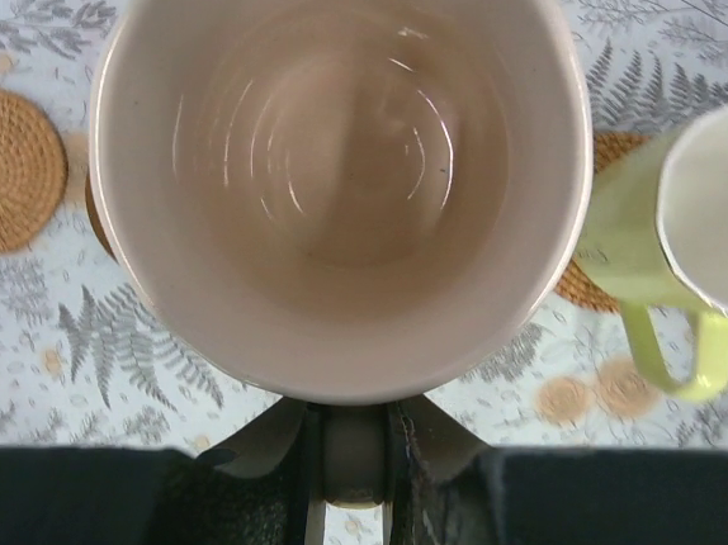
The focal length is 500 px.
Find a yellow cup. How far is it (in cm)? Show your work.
Position in the image: (696, 167)
Edges: (667, 133), (667, 392)
Span in the image = 392 - 133 = 259 px
True span ~ 10.8 cm
Distance from the camera = focal length * true span / span in the image = 500 * 10.8 / 259 = 20.8 cm
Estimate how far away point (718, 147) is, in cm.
20.1
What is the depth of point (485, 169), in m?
0.110
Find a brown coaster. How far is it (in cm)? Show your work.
Position in the image: (5, 148)
Edges: (7, 91), (7, 251)
Span in the image = 251 - 91 = 160 px
True span ~ 9.6 cm
Distance from the camera = focal length * true span / span in the image = 500 * 9.6 / 160 = 30.0 cm
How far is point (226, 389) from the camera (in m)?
0.308
